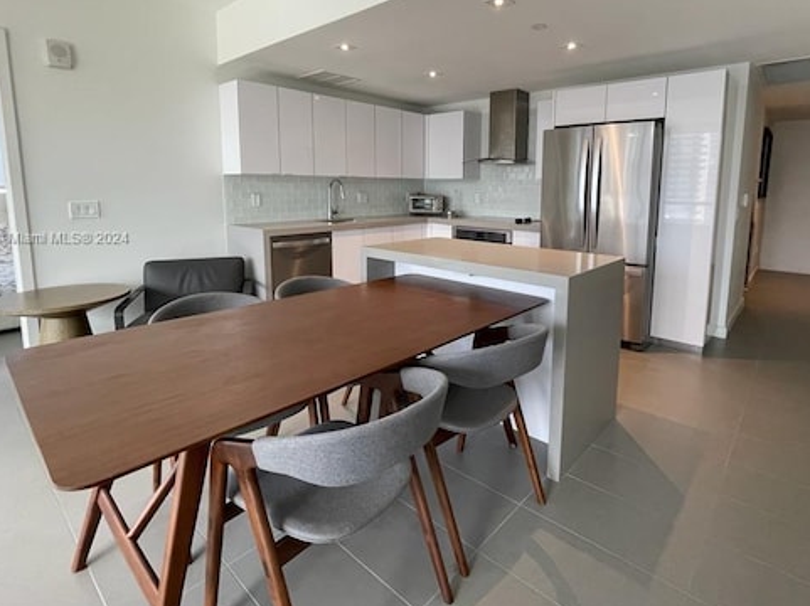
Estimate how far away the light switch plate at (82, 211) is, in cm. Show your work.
Endpoints: (68, 210), (101, 209)
Real size: about 23.2 cm
Apparent size = sqrt((101 - 68)^2 + (210 - 209)^2) = 33 px
Focal length: about 450 px
Depth = focal length * real size / apparent size = 450 * 23.2 / 33 = 316.4 cm
